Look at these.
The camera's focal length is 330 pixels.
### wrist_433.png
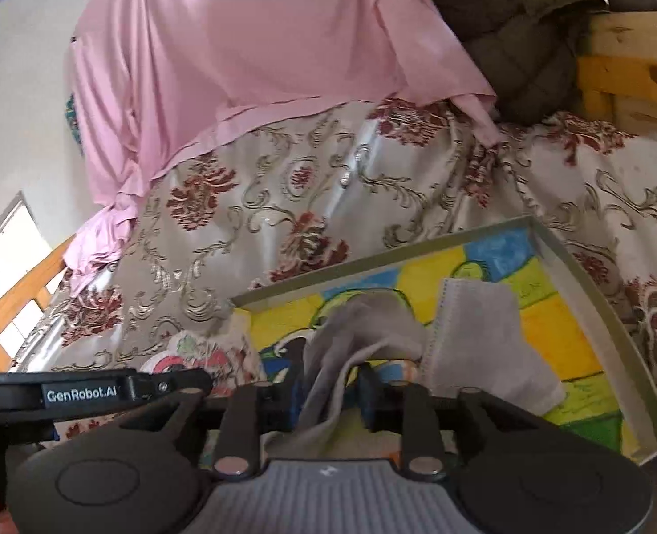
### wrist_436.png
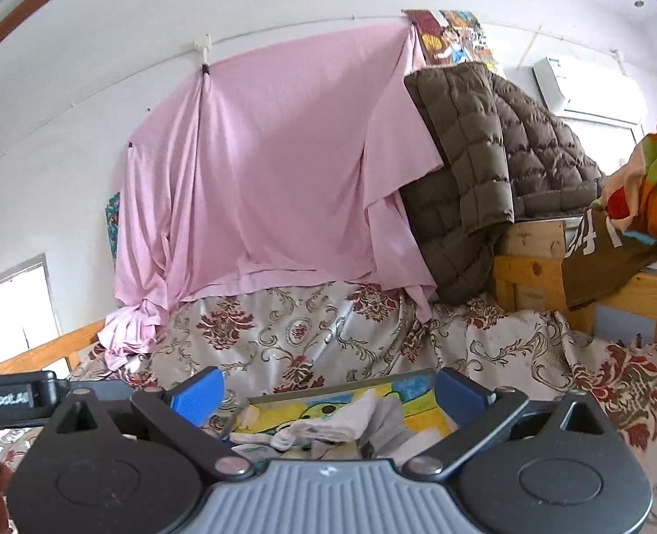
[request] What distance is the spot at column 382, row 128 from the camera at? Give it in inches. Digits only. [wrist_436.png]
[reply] 35.7
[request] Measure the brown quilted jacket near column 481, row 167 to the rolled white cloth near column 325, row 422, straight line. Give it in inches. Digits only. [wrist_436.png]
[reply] 23.0
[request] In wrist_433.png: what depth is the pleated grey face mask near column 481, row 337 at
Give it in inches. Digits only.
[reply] 6.1
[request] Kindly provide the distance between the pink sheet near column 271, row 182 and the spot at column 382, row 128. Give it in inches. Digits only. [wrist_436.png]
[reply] 17.3
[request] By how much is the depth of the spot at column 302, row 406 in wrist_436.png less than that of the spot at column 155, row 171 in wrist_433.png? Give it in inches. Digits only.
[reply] 9.6
